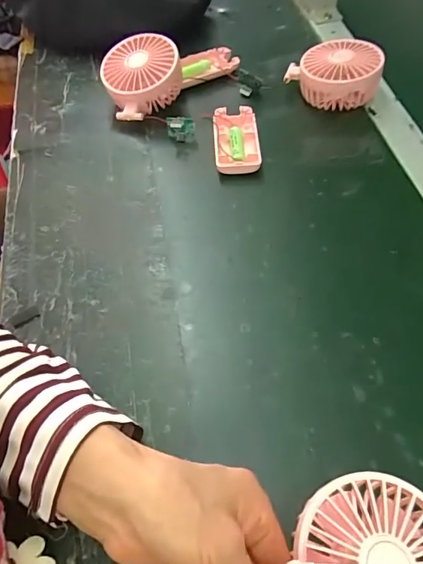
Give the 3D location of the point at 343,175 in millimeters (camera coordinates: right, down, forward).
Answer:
(132, -106, 420)

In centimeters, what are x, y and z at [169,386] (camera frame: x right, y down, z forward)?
(-3.1, 7.9, 31.6)

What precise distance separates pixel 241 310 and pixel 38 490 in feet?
0.63

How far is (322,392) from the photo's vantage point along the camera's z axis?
308 millimetres

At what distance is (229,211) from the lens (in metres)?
0.41

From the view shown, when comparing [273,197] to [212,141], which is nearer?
[273,197]

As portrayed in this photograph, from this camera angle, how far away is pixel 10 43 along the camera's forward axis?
57.9cm

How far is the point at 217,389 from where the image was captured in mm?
313

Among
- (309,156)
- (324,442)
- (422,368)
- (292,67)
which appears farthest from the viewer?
(292,67)

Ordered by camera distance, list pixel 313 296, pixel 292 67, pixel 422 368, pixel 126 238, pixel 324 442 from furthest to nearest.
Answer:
1. pixel 292 67
2. pixel 126 238
3. pixel 313 296
4. pixel 422 368
5. pixel 324 442

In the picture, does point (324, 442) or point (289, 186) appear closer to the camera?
point (324, 442)

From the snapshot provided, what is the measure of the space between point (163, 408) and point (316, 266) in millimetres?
177

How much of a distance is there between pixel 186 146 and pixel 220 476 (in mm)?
345

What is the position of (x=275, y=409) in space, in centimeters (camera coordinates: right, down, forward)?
(4.6, 9.1, 30.2)

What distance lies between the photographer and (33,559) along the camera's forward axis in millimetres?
233

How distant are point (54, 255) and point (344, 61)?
373mm

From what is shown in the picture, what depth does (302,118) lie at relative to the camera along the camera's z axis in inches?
18.74

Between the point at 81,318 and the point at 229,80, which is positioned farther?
the point at 229,80

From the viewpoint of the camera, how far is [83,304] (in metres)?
0.35

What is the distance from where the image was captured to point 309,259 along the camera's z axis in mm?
372

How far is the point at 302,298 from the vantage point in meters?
0.35

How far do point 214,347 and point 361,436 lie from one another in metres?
0.12

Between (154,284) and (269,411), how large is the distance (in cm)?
14.3
